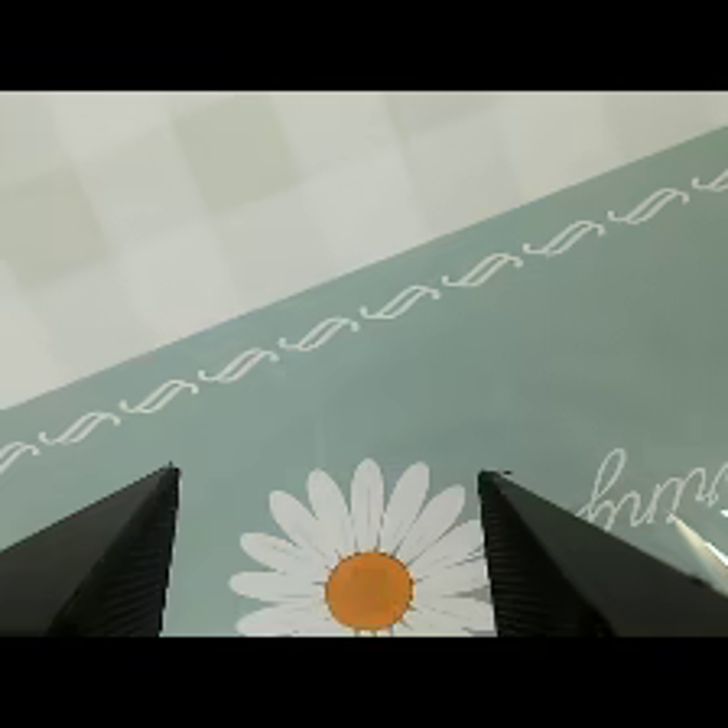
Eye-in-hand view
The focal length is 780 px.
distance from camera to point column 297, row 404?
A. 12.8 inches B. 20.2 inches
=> A. 12.8 inches
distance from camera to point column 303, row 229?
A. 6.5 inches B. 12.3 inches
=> B. 12.3 inches
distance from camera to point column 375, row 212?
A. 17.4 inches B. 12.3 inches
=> B. 12.3 inches
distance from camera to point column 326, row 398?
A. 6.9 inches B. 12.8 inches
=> B. 12.8 inches
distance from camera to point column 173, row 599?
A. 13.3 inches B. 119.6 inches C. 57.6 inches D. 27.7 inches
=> A. 13.3 inches
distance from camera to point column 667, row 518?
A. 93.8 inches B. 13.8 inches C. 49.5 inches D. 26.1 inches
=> B. 13.8 inches
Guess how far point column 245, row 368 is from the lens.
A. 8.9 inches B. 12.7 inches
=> B. 12.7 inches
